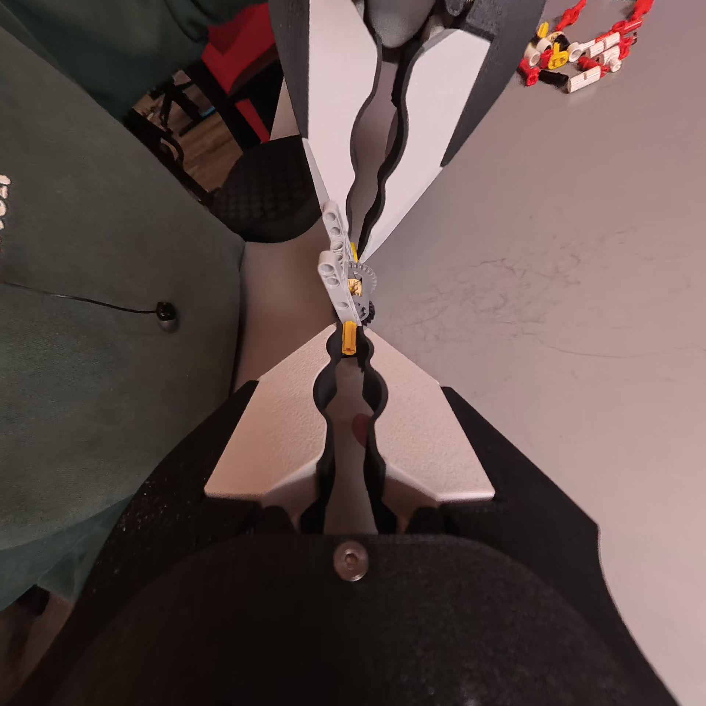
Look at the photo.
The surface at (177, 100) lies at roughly 239.3 cm from the camera.
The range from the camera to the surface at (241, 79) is 71.3 cm.
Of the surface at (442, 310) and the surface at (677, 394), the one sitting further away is the surface at (442, 310).
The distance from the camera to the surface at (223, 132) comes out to 231.0 cm.
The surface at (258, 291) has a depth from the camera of 28.0 cm.
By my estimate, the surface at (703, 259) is 13.7 cm from the camera.
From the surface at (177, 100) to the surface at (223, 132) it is 52.4 cm.
